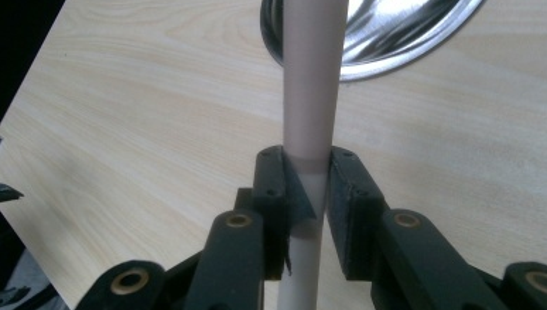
Which one is farther, camera-wise: the shiny base dish located at (x=392, y=23) or the spot at pixel (x=103, y=261)?
Answer: The spot at pixel (x=103, y=261).
